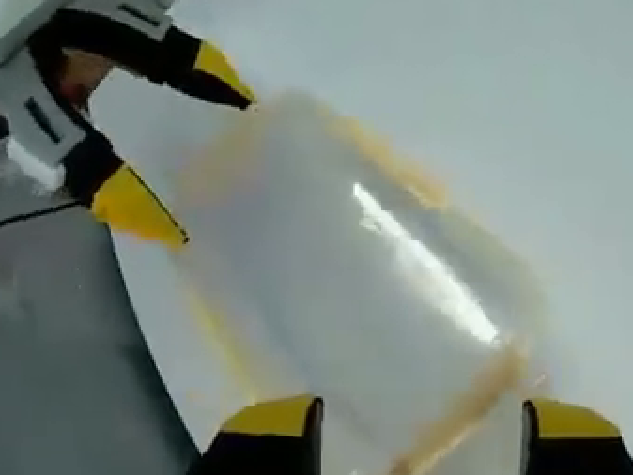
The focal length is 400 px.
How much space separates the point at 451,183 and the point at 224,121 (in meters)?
0.208

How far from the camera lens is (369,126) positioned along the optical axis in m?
0.257

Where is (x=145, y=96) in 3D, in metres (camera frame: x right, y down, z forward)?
(-0.215, -0.160, 0.427)

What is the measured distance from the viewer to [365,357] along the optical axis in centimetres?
20.9

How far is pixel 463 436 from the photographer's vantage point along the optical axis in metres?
0.171

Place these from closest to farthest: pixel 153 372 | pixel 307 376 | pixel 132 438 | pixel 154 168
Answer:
pixel 307 376
pixel 132 438
pixel 153 372
pixel 154 168

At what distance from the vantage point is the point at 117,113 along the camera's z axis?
45.2 cm

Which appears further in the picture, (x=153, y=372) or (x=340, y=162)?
(x=153, y=372)

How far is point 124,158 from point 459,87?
1.142 feet

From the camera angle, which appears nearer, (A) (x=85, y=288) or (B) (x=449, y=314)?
(B) (x=449, y=314)

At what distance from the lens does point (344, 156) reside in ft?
0.846

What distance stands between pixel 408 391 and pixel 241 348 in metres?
0.111

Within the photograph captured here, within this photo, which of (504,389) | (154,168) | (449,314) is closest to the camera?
(504,389)

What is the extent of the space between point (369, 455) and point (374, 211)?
0.141m

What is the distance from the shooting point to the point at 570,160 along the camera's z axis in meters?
0.187

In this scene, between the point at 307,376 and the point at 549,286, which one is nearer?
the point at 549,286

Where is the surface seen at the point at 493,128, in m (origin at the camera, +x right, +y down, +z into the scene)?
(0.105, -0.066, 0.215)

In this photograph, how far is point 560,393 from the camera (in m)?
0.155

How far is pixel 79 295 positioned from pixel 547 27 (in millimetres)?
445

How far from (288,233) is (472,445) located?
168mm

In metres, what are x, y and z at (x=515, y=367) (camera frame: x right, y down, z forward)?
(0.094, 0.067, 0.170)

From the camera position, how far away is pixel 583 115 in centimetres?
19.0

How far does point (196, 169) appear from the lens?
0.326 meters
